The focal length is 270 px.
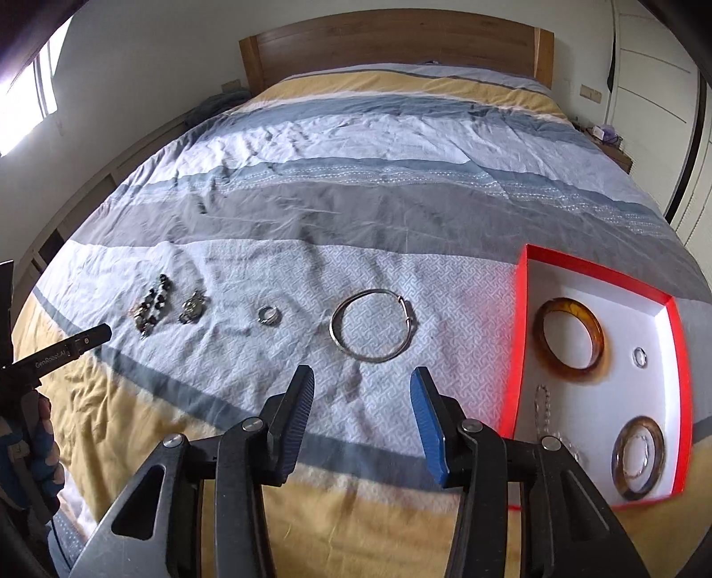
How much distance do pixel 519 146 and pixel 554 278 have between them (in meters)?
0.45

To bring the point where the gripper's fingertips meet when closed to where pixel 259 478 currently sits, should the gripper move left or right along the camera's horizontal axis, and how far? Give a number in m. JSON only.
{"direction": "left", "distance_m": 0.029}

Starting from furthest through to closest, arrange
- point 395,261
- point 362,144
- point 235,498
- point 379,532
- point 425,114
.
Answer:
1. point 425,114
2. point 362,144
3. point 395,261
4. point 379,532
5. point 235,498

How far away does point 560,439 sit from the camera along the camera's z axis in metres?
0.14

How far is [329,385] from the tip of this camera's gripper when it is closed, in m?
0.08

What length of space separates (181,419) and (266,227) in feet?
0.78

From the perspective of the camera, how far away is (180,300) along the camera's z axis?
0.26 metres

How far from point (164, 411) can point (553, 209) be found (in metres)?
0.52

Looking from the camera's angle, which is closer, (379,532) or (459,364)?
(379,532)

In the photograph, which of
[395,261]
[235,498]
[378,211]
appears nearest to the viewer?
[235,498]

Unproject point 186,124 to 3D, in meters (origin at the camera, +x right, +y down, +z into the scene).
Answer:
(-1.203, -1.221, 1.289)

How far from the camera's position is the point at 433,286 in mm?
239

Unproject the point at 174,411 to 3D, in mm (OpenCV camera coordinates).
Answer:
(-163, 94, 184)

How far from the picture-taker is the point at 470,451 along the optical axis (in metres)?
0.07

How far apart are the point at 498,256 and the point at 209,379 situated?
0.29 m

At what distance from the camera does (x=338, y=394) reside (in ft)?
0.63

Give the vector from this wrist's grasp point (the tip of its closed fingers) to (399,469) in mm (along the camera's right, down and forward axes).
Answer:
(23, 72, 25)

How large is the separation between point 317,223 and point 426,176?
0.623 ft

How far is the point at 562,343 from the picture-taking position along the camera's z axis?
0.610ft

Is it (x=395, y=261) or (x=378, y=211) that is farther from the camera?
(x=378, y=211)

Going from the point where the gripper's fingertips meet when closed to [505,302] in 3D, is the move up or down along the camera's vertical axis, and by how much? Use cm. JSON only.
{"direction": "up", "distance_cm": 3.7}

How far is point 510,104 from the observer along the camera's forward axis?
0.78 m

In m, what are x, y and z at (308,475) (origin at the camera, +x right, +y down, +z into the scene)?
(-0.036, 0.116, 0.156)

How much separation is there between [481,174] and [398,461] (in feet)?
1.35

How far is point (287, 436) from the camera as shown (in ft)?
0.24

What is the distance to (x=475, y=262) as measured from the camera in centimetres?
25.1

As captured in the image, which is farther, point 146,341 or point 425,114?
point 425,114
